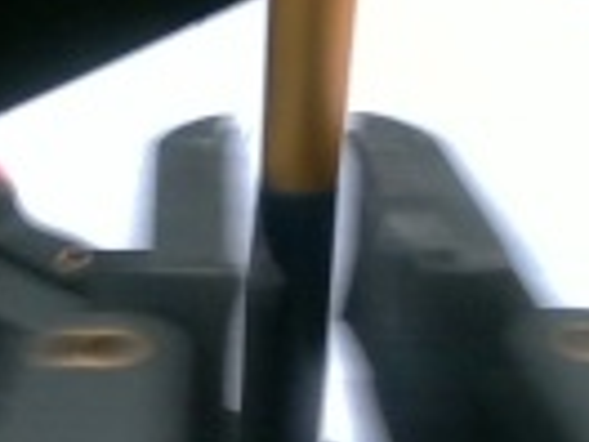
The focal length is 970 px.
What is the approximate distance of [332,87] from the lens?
0.268ft

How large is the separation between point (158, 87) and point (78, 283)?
1.144 ft

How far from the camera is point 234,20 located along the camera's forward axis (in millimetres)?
526

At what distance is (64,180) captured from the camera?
40.6 centimetres

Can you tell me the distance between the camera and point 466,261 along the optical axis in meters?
0.081

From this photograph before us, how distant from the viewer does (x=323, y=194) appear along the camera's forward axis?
8.5 centimetres

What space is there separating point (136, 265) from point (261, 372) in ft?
0.055

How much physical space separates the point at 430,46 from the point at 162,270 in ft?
1.335

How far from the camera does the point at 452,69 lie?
445 mm

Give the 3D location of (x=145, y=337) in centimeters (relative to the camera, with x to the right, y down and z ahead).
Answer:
(-1.1, 0.9, 7.3)

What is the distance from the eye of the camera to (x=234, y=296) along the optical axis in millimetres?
79

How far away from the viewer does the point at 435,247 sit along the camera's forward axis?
0.082m

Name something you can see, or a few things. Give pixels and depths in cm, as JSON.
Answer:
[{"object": "upright makeup brush", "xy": [305, 95], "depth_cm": 8.1}]

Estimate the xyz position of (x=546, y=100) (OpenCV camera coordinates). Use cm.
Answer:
(10.3, -5.0, 40.8)
